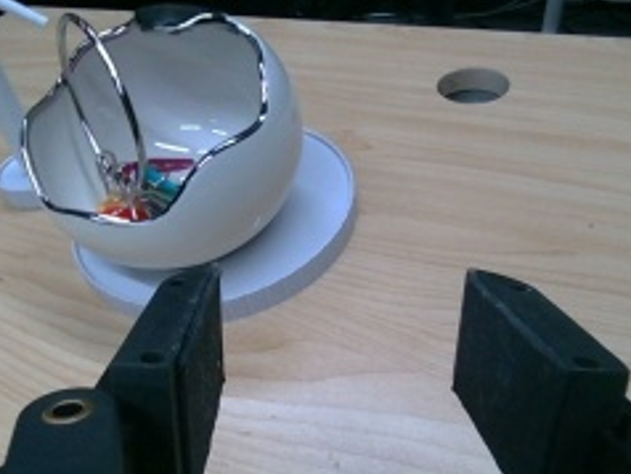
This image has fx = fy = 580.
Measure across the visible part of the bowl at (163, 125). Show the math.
True span ≈ 13.6 cm
Edges: (22, 137), (300, 137)
Span in pixels = 300 − 22 = 278 px
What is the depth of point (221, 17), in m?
0.264
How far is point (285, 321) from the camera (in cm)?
28.6
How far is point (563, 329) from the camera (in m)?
0.081
